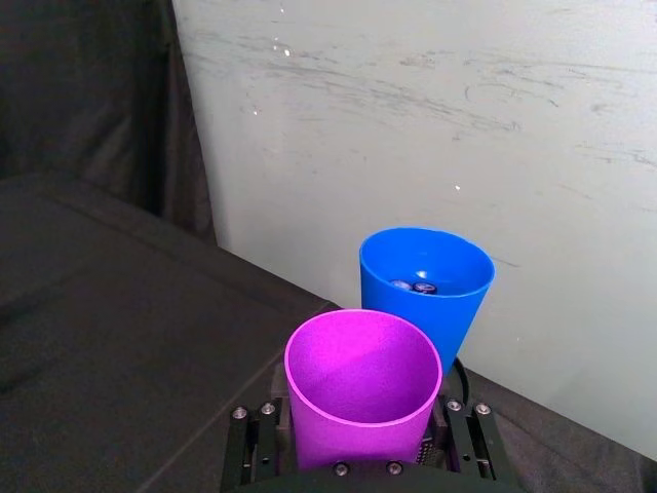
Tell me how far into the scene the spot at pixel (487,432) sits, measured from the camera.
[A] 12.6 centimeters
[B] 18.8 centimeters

[A]

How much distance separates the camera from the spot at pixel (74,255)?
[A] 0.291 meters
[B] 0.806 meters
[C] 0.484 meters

[C]

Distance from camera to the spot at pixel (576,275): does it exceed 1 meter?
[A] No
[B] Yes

[A]

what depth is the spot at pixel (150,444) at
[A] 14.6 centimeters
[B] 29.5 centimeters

[B]

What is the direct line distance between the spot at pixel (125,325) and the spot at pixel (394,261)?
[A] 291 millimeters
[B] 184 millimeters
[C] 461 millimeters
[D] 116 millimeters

[A]

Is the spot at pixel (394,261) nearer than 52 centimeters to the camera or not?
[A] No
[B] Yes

[B]

